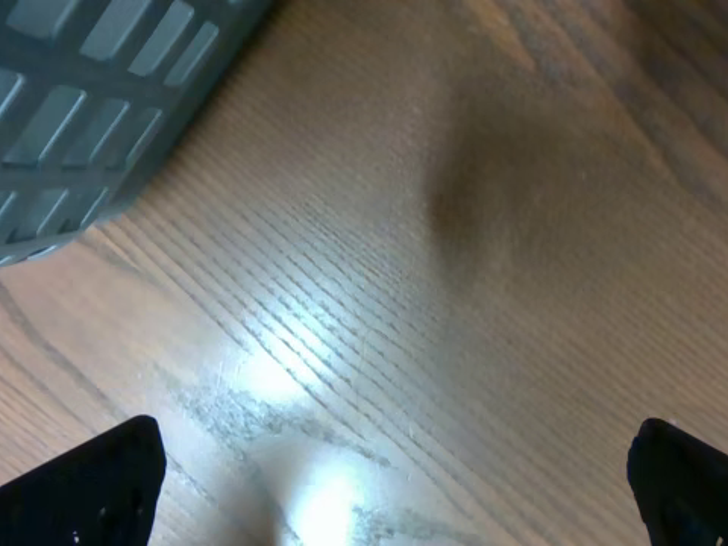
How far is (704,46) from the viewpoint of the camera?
195mm

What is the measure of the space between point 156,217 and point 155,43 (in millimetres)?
106

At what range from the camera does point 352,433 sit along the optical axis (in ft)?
0.793

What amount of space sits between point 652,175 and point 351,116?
0.134 meters

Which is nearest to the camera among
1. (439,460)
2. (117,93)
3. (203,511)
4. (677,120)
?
(117,93)

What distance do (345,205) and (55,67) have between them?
12.4 cm

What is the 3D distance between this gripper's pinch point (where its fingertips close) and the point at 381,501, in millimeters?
169

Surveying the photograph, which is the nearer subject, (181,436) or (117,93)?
(117,93)

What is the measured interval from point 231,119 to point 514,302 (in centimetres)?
15.5

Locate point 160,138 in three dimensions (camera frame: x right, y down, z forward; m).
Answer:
(-0.084, -0.055, 0.208)

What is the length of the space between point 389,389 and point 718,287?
6.09 inches

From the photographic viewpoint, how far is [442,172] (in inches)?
8.60

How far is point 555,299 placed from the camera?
0.218m

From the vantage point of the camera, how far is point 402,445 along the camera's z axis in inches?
9.39

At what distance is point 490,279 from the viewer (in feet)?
0.726

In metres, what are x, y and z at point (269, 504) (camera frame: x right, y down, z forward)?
(-0.048, 0.118, 0.254)

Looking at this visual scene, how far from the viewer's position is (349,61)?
21.8cm

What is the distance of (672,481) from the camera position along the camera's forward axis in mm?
78

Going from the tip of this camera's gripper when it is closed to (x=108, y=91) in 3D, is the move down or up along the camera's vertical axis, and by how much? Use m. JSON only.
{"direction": "up", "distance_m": 0.088}

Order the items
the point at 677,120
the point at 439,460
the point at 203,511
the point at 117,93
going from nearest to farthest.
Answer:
the point at 117,93, the point at 677,120, the point at 439,460, the point at 203,511

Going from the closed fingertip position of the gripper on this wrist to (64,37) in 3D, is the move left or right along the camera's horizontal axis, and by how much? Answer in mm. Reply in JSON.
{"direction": "left", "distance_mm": 76}

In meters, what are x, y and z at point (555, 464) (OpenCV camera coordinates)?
(0.091, 0.091, 0.228)

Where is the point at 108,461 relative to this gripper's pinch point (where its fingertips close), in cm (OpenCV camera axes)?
(-4.9, -0.2, -0.9)

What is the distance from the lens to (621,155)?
0.206 m

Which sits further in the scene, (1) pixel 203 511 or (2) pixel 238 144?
(1) pixel 203 511

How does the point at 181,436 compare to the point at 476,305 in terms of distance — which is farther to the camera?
the point at 181,436

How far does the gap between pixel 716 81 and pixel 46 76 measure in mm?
238
